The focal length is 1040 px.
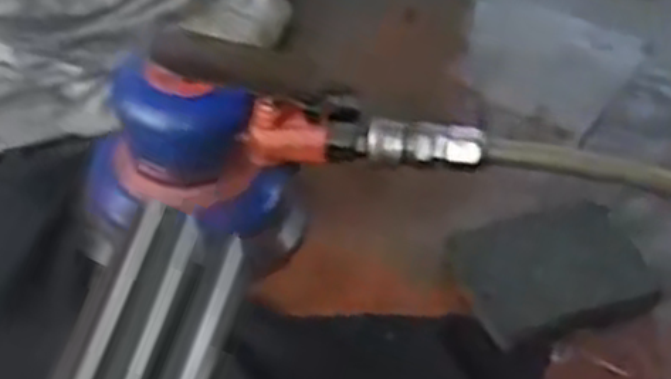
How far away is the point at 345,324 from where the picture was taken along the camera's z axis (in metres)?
0.485

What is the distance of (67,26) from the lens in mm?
576

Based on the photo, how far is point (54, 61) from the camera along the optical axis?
1.940 ft

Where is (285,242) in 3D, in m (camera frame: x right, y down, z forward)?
(-0.026, 0.027, 0.536)

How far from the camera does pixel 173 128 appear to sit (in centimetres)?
47.2

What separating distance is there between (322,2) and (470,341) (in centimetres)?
28.9

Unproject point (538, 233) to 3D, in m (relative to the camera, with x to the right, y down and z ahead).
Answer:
(0.101, 0.022, 0.518)

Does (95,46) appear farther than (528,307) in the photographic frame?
Yes

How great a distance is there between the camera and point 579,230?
1.713 ft

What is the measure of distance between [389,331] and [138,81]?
164 millimetres

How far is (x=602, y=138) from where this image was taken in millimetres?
594

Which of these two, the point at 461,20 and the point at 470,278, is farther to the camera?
the point at 461,20

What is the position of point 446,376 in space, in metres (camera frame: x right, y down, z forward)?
(0.049, 0.083, 0.463)

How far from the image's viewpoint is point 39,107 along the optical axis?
575mm

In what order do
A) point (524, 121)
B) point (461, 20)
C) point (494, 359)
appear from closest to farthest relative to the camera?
point (494, 359) → point (524, 121) → point (461, 20)

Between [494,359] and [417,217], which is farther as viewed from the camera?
[417,217]

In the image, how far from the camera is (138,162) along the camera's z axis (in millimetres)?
501

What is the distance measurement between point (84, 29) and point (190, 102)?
0.142 metres

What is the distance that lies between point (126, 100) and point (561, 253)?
0.221 metres

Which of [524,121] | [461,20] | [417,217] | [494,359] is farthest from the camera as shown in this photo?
[461,20]

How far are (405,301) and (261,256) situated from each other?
8.0 cm

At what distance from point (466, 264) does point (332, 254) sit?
66 millimetres

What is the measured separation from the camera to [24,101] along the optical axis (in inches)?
22.72
